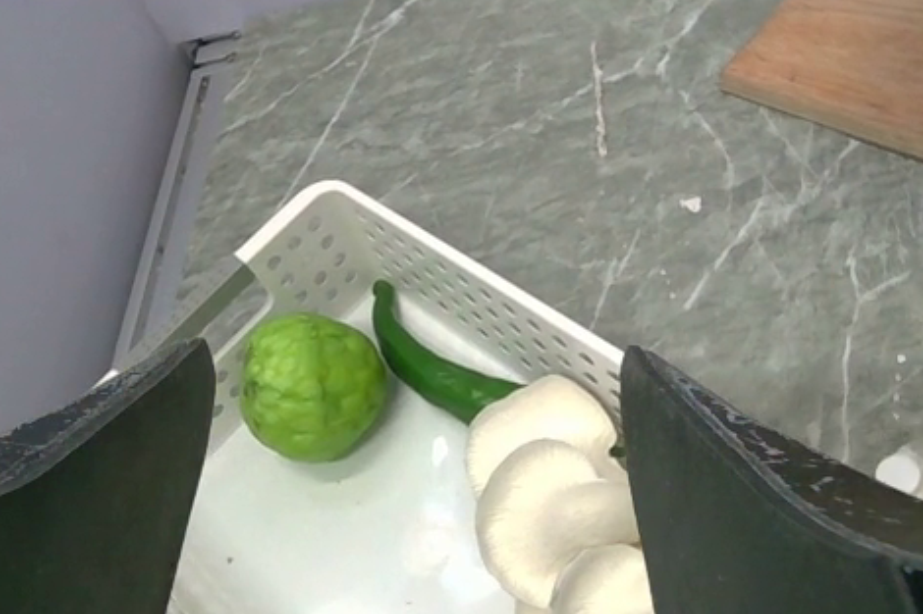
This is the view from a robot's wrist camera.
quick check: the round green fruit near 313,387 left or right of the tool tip Left
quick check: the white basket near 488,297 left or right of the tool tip Right
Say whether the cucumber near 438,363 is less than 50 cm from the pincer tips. Yes
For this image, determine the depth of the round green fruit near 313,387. 39.7 cm
